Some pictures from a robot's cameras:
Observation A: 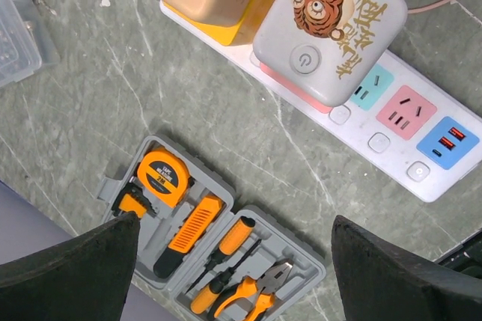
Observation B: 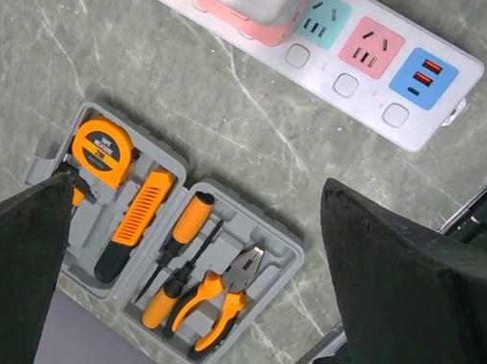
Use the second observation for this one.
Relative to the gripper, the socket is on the right.
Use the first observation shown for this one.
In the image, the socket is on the right.
